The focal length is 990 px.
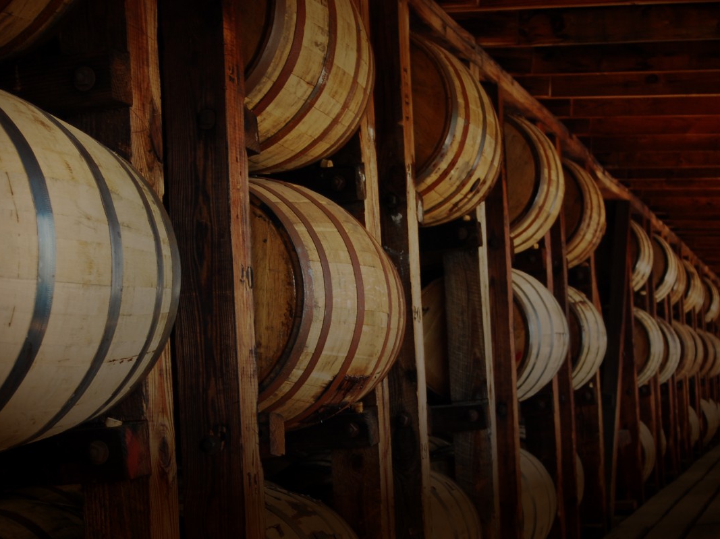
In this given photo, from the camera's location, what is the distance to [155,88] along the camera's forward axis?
2409mm

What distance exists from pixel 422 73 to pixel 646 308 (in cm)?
755

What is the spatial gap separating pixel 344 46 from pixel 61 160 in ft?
5.35

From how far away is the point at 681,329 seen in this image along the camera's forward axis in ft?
44.3

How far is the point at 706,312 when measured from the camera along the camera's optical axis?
690 inches

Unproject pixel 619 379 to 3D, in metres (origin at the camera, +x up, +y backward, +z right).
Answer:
(-0.97, -8.72, 2.28)

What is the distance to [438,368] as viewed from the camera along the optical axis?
16.8 ft

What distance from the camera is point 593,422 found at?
7948 millimetres

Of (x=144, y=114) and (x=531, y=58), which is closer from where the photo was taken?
(x=144, y=114)

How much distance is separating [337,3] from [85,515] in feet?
5.87

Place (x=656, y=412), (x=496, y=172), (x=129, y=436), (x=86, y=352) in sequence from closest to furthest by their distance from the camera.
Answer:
(x=86, y=352)
(x=129, y=436)
(x=496, y=172)
(x=656, y=412)

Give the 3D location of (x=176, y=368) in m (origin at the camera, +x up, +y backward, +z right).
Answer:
(-0.25, -2.52, -0.47)

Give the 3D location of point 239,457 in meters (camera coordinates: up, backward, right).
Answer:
(-0.47, -2.45, -0.30)

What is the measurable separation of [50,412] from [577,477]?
19.6 feet

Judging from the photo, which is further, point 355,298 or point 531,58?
point 531,58

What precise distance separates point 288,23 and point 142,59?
0.66 metres

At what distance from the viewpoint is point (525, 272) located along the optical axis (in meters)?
6.78

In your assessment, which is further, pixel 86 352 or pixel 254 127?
pixel 254 127

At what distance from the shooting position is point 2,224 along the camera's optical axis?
150 cm

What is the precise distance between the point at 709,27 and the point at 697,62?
2.65 ft

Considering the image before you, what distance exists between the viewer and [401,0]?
4358mm

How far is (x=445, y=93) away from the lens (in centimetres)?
450

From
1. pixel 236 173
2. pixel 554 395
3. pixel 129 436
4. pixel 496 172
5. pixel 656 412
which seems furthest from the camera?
pixel 656 412
